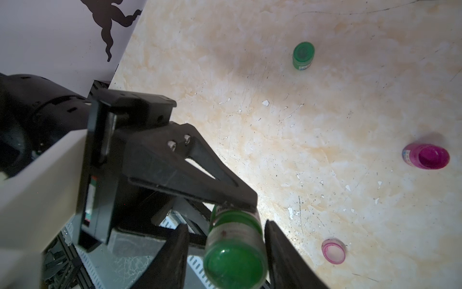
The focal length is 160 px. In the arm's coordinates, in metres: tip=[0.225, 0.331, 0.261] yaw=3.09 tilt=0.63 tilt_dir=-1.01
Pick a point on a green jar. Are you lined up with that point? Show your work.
Green jar: at (235, 240)
Going straight down, the gripper lands at: (226, 231)
Error right in the image ~ 0.012 m
Error up in the image ~ 0.006 m (measured in the arm's xy plane; from this camera angle, the point appears below the landing spot)
Image right, in the arm's axes = (cos(yaw), sin(yaw)) = (cos(3.09), sin(3.09)) = (-0.999, 0.052)
Image up, in the arm's axes = (-sin(yaw), cos(yaw)) = (-0.052, -0.999)
Move = error right * image right + error up * image up = 0.012 * (-0.999, 0.052) + 0.006 * (-0.052, -0.999) = (-0.012, -0.005) m
Target = tip + move = (0.225, 0.331) + (-0.012, -0.005) = (0.213, 0.326) m
Length of the move = sqrt((-0.012)**2 + (-0.005)**2) = 0.013 m
Lined up (within 0.02 m)? 0.013 < 0.02, so yes
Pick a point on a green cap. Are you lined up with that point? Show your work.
Green cap: at (303, 51)
Going straight down, the gripper lands at: (226, 231)
Error right in the image ~ 0.053 m
Error up in the image ~ 0.196 m
Image right, in the arm's axes = (cos(yaw), sin(yaw)) = (cos(3.09), sin(3.09)) = (-0.999, 0.052)
Image up, in the arm's axes = (-sin(yaw), cos(yaw)) = (-0.052, -0.999)
Move = error right * image right + error up * image up = 0.053 * (-0.999, 0.052) + 0.196 * (-0.052, -0.999) = (-0.063, -0.193) m
Target = tip + move = (0.225, 0.331) + (-0.063, -0.193) = (0.162, 0.138) m
Length of the move = sqrt((-0.063)**2 + (-0.193)**2) = 0.203 m
Lined up (within 0.02 m)? 0.203 >= 0.02, so no
